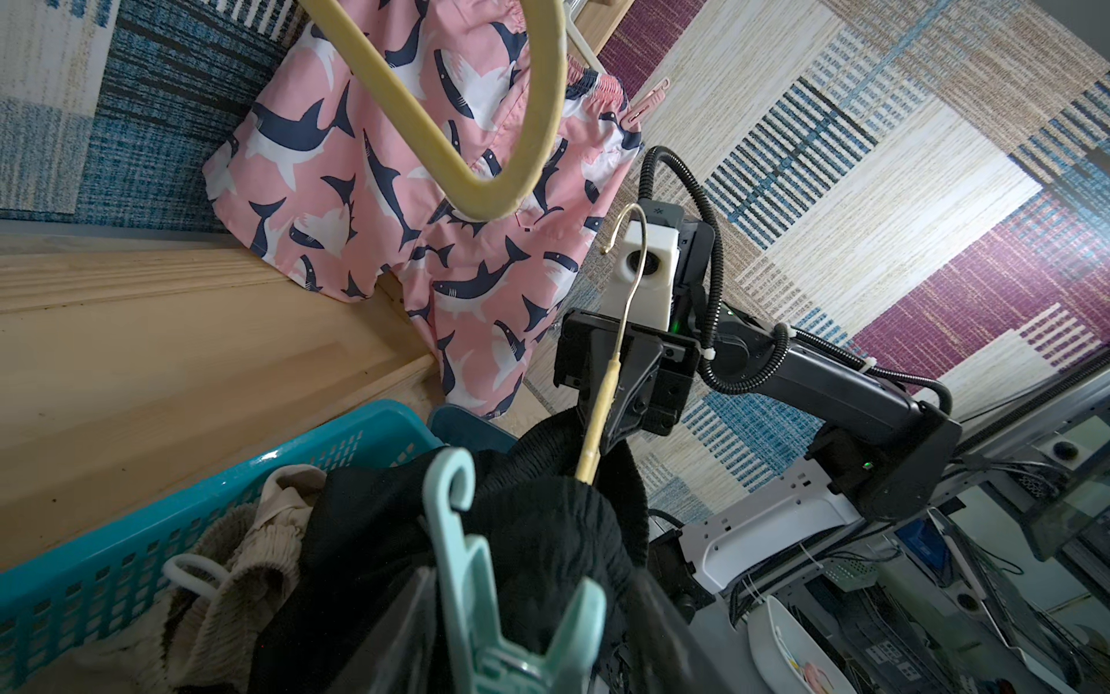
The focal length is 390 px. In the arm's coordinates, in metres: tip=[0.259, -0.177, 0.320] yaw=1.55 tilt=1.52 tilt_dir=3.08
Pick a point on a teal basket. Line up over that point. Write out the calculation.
Teal basket: at (78, 591)
Spot straight below the gripper: below the image
Error right in the image ≈ -0.112 m
Error up in the image ≈ 0.045 m
Image right, in the arm's axes = (cos(yaw), sin(yaw)) = (cos(1.55), sin(1.55)) = (0.021, 1.000)
Image up, in the arm's axes = (-sin(yaw), cos(yaw)) = (-1.000, 0.021)
Move = error right × image right + error up × image up = -0.112 × (0.021, 1.000) + 0.045 × (-1.000, 0.021) = (-0.047, -0.111) m
New position = tip + move = (0.259, -0.177) + (-0.047, -0.111) = (0.212, -0.288) m
Length of the move = √((-0.047)² + (-0.111)²) = 0.121 m
Lined up before the move (within 0.02 m)? 0.121 ≥ 0.02, so no
